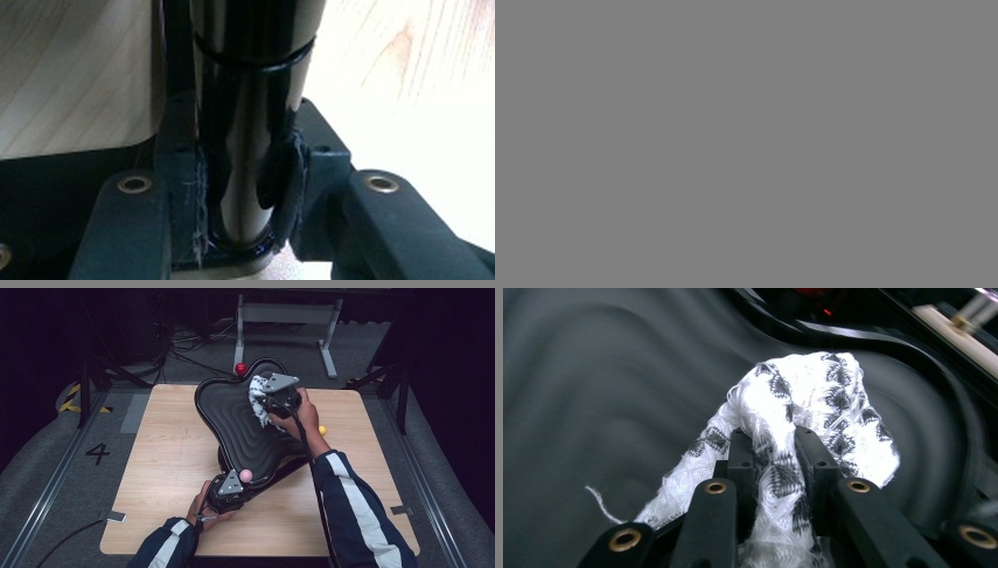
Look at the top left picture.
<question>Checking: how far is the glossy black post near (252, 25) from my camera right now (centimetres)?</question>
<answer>5 cm.</answer>
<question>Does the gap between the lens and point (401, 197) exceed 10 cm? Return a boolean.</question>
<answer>False</answer>
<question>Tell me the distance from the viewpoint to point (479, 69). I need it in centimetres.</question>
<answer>16 cm.</answer>
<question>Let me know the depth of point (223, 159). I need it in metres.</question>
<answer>0.08 m.</answer>
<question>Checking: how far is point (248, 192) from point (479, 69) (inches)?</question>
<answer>5 in.</answer>
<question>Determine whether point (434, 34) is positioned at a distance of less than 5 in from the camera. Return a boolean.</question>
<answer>False</answer>
